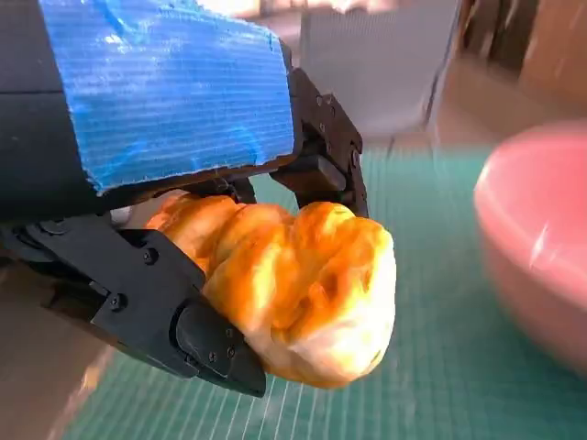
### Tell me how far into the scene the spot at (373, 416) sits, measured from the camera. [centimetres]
Depth: 21.2 centimetres.

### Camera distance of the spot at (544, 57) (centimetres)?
Roughly 209.6 centimetres from the viewpoint.

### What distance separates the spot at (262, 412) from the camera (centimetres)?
Maybe 22.0 centimetres.

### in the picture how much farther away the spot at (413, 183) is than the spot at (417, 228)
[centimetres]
About 6.3 centimetres further away.

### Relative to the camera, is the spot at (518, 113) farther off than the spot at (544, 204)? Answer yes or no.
Yes.

